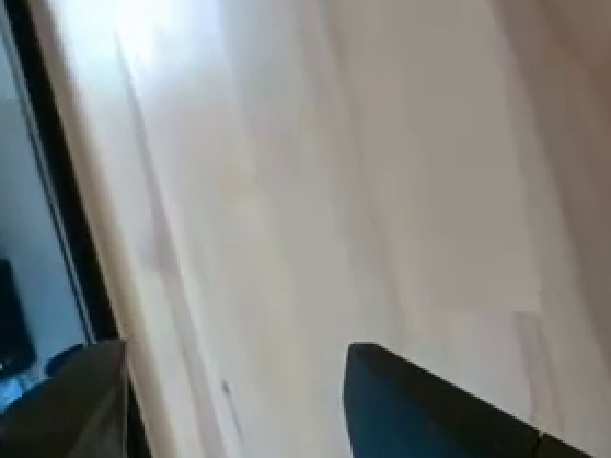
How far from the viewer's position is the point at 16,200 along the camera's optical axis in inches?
87.99

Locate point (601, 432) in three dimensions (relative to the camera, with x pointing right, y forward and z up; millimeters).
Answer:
(105, 275, -74)

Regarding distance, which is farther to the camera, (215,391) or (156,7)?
(215,391)

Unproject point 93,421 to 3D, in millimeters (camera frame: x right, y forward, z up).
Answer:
(-23, 75, -21)

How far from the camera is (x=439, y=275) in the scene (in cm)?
30.3

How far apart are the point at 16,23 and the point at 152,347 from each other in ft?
0.795

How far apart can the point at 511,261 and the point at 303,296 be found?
4.49 inches

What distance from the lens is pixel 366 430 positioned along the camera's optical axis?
98 millimetres

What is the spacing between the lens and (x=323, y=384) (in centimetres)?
36.9

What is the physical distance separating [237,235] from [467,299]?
13.5 centimetres

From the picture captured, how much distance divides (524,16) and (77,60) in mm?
294

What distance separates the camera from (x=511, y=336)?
289mm

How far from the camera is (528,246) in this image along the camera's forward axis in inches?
10.79

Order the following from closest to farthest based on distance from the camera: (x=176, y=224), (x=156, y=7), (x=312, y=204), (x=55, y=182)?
1. (x=312, y=204)
2. (x=156, y=7)
3. (x=176, y=224)
4. (x=55, y=182)

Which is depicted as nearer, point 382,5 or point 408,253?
point 382,5

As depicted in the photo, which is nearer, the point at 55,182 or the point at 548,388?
the point at 548,388

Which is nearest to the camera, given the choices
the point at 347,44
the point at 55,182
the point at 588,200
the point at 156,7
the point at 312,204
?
the point at 588,200

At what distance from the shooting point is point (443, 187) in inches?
11.46

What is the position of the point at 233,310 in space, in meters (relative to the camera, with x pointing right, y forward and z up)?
(-0.042, 0.404, -0.046)

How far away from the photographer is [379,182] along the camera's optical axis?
31.1 centimetres

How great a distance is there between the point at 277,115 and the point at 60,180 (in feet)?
0.696

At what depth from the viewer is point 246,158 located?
1.188 feet
